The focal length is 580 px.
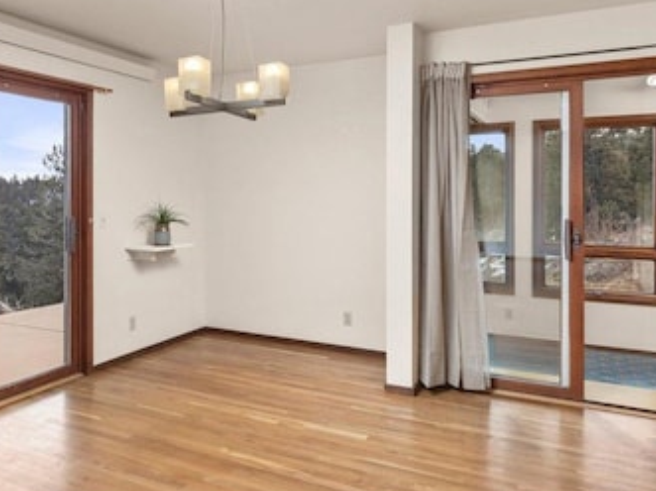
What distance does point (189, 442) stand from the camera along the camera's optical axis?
3.38m

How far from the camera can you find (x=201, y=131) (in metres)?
6.06

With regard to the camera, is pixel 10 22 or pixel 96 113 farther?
pixel 96 113

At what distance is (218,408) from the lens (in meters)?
3.97

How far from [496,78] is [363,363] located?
8.47 ft

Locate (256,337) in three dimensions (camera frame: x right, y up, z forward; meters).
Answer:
(-0.77, -0.95, 5.99)

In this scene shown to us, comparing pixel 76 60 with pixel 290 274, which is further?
pixel 290 274

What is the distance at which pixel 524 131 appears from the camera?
4.58 meters

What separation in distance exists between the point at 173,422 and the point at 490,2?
3441mm

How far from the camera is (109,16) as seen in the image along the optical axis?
3924 millimetres

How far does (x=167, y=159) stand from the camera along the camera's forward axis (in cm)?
553

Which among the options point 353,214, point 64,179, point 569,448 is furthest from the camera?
point 353,214

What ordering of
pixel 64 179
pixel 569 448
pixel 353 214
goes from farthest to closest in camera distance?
1. pixel 353 214
2. pixel 64 179
3. pixel 569 448

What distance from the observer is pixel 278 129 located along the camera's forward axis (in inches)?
227

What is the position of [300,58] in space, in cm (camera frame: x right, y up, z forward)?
(-28, 173, 534)

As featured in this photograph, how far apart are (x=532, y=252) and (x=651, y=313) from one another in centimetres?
184

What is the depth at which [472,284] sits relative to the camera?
456cm

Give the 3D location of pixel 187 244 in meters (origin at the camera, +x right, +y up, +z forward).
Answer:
(-1.42, 0.01, 5.63)

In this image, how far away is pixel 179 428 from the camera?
141 inches

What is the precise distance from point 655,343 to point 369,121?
3216mm

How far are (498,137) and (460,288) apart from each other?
3.87 feet

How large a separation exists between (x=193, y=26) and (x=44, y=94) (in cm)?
125

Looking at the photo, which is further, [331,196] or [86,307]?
[331,196]
